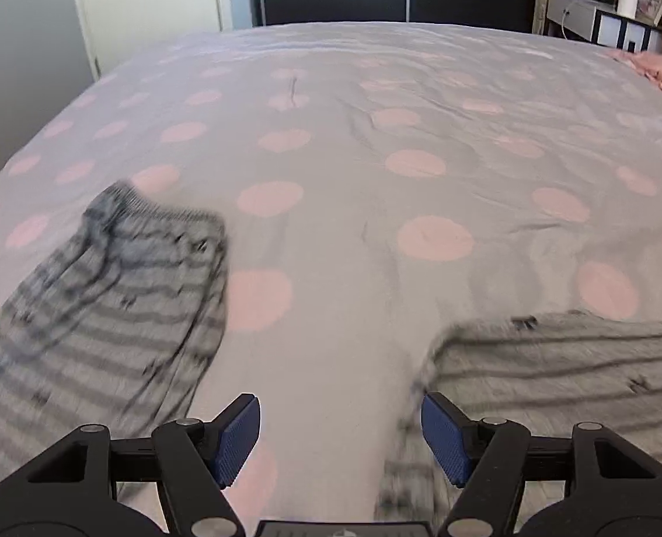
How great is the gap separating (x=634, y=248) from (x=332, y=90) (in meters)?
0.53

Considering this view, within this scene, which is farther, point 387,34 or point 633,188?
point 387,34

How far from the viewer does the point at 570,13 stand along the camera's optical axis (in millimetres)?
1379

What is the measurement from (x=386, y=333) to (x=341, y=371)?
0.05 meters

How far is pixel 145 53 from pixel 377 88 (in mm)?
819

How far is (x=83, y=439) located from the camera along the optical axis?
8.0 centimetres

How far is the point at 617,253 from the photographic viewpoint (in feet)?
1.26

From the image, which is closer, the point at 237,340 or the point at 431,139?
the point at 237,340

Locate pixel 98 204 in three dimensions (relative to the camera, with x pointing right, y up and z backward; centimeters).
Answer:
(-21.8, 6.2, -36.6)

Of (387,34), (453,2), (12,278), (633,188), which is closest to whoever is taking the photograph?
(12,278)

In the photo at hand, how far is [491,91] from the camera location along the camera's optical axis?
721mm

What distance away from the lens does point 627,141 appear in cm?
59.4

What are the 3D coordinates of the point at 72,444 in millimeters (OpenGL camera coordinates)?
(-57, -37, -78)

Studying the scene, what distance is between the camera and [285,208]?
448 mm

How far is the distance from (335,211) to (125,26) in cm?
214.8

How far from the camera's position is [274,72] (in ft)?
2.67

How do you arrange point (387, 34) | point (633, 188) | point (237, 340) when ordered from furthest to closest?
point (387, 34) > point (633, 188) > point (237, 340)

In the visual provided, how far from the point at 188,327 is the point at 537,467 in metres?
0.27

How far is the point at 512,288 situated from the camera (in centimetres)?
35.2

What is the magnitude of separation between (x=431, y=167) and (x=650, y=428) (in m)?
0.37

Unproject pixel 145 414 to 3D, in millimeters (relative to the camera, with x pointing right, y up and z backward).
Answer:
(-123, -94, -258)

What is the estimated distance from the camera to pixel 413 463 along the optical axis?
0.24 metres

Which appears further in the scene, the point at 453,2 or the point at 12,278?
the point at 453,2
